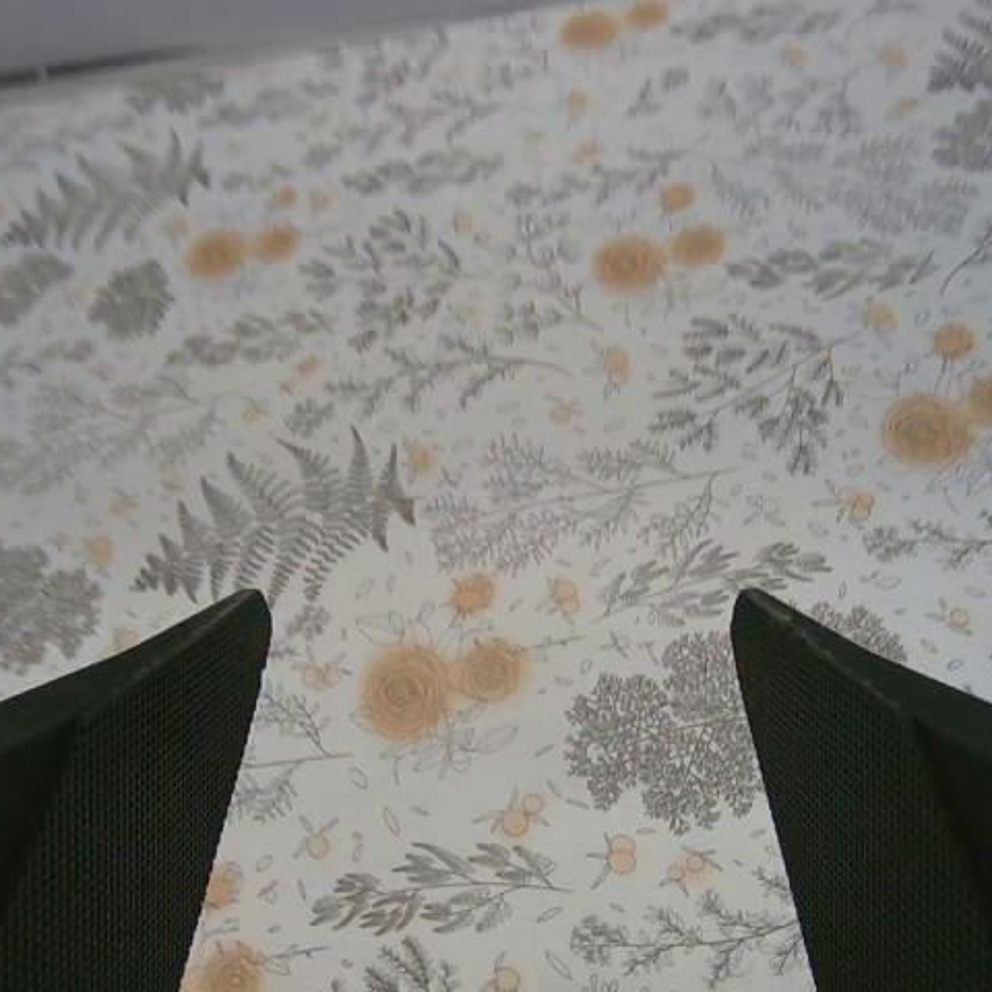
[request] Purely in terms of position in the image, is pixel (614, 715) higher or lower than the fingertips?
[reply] lower
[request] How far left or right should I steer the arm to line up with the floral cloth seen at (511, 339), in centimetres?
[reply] 0.4 cm right
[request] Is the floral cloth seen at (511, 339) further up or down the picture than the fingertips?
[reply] up
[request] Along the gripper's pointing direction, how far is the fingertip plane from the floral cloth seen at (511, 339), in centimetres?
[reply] 28.1 cm
